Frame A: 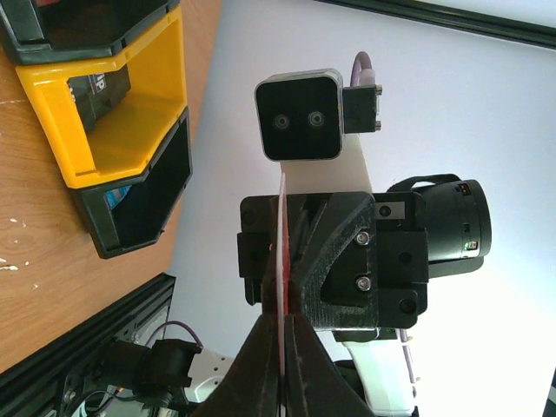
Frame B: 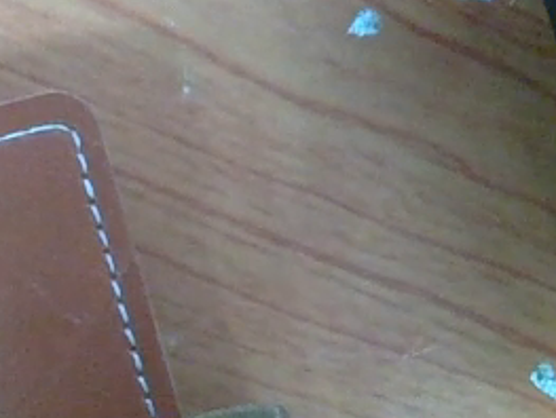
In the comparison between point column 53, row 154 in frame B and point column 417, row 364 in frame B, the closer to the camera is point column 53, row 154 in frame B.
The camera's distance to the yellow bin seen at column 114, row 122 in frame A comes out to 38.3 cm.
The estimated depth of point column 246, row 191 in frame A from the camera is 81.2 cm.
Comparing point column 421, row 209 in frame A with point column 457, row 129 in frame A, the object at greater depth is point column 457, row 129 in frame A.
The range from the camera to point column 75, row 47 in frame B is 10.8 cm.
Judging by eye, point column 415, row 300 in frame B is 12.1 cm from the camera.
